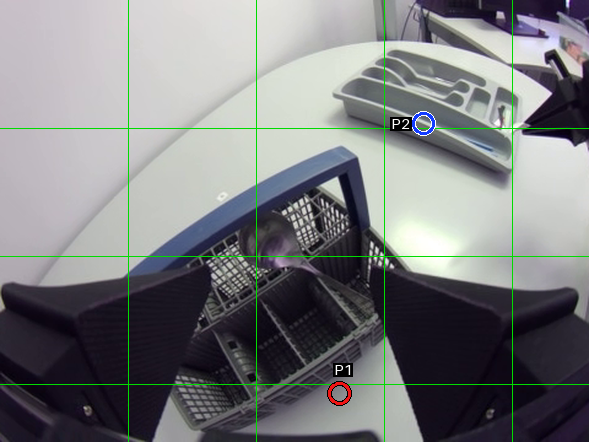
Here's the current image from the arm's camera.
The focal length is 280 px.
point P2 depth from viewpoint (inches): 16
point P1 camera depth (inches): 10
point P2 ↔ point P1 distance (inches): 16
